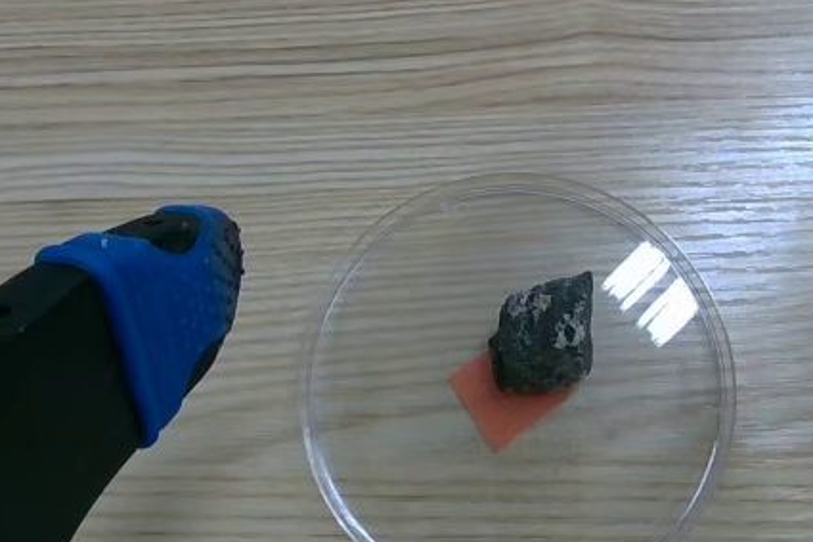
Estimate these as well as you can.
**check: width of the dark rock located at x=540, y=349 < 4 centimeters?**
Yes

